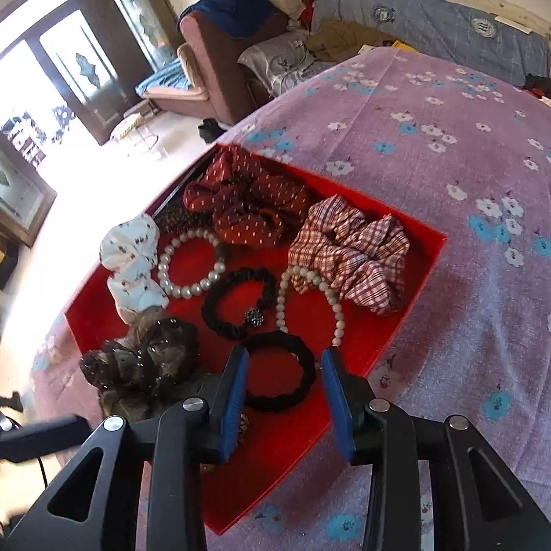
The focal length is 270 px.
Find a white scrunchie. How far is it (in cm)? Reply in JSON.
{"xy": [129, 261], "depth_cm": 17.2}
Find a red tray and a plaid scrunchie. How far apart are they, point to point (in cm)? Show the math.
Red tray: pixel (288, 446), depth ≈ 14.9 cm
Plaid scrunchie: pixel (349, 252), depth ≈ 16.3 cm
Difference in the image plane ≈ 12.8 cm
Depth difference = 16.3 - 14.9 = 1.4 cm
Distance = sqrt(difference in the image plane^2 + depth difference^2) = sqrt(12.8^2 + 1.4^2) = 12.9 cm
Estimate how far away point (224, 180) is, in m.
0.188
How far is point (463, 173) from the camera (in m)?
0.212
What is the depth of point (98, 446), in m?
0.051
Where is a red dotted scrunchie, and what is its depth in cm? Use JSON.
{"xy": [244, 204], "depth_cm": 20.5}
